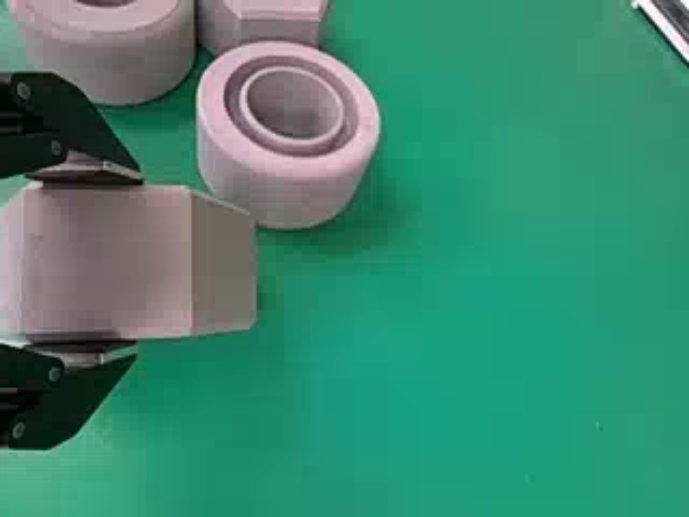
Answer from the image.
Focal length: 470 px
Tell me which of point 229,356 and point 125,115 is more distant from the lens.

My answer is point 125,115.

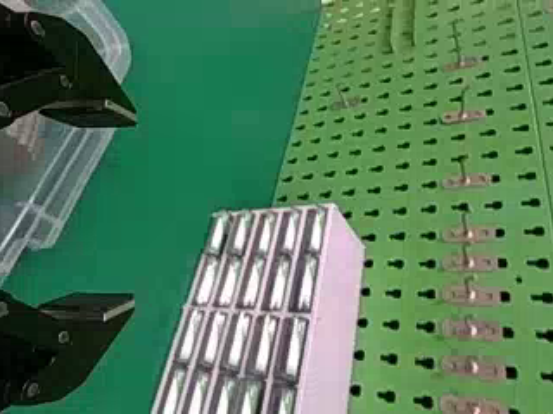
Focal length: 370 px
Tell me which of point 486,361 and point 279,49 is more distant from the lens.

My answer is point 279,49.

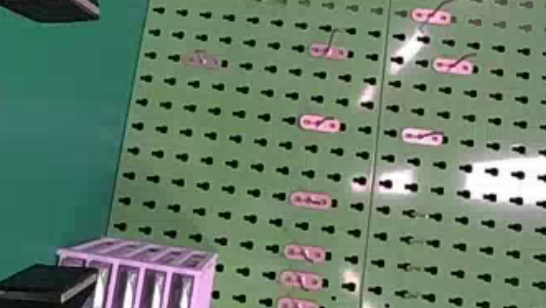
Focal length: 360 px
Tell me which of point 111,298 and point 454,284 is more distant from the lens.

My answer is point 454,284.

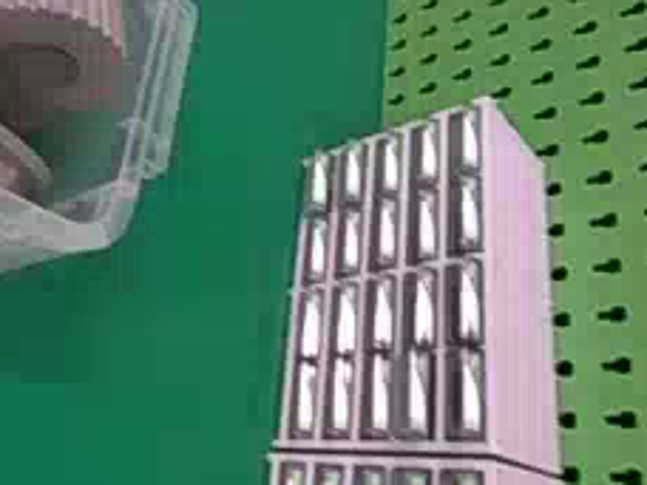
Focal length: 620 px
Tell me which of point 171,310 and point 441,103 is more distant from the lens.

My answer is point 441,103.

